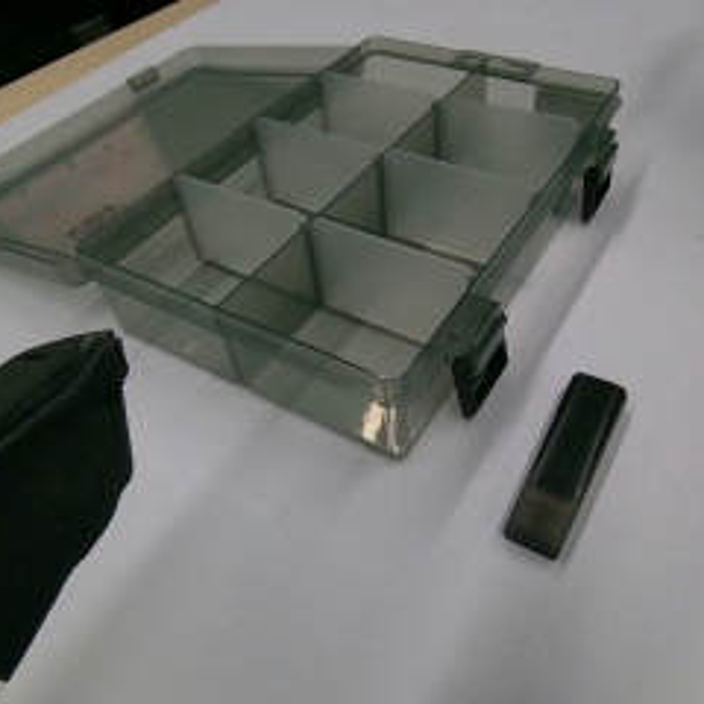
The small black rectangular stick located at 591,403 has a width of 0.7 inches.
